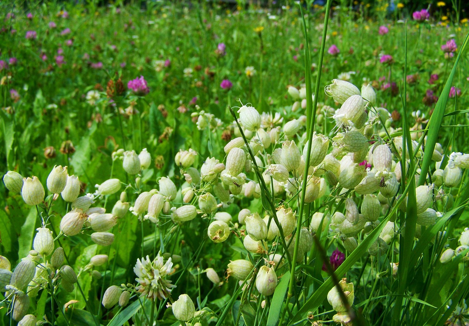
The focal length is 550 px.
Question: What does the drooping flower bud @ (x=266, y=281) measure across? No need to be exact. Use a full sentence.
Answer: A gripper closing on the drooping flower bud @ (x=266, y=281) needs an opening of about 1 cm.

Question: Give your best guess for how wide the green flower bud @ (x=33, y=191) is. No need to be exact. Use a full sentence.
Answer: Edge to edge, the green flower bud @ (x=33, y=191) spans 1 cm.

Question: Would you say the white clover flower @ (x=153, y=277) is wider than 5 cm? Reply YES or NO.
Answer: NO.

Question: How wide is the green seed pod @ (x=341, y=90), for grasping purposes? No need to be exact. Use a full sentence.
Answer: Measured across, the green seed pod @ (x=341, y=90) comes to 1 cm.

